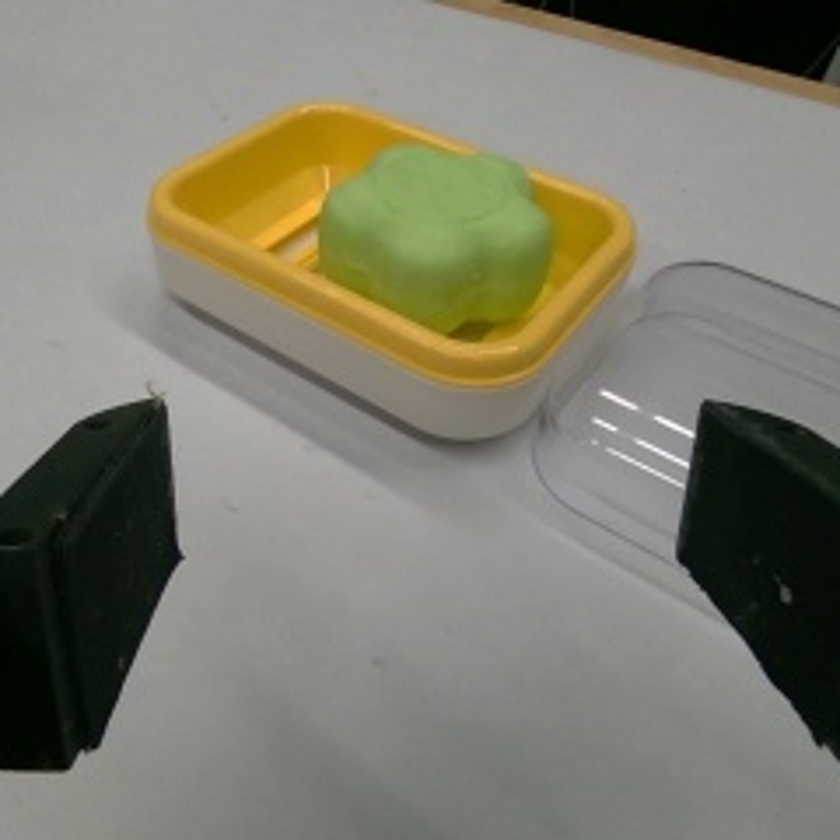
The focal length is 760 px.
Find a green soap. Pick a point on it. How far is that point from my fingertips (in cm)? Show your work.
Where the fingertips would meet: at (423, 464), depth: about 11.2 cm
Green soap: at (432, 229), depth: about 19.7 cm
Ahead = object depth - fingertip depth = 19.7 - 11.2 = 8.5 cm
Right of the fingertips: about 0.9 cm
Down from the fingertips: about -5.6 cm
Total distance = sqrt(ahead^2 + right^2 + down^2) = sqrt(8.5^2 + 0.9^2 + (-5.6)^2) = 10.2 cm
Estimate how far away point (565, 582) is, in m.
0.178
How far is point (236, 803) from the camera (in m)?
0.144
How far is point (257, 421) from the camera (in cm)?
21.2
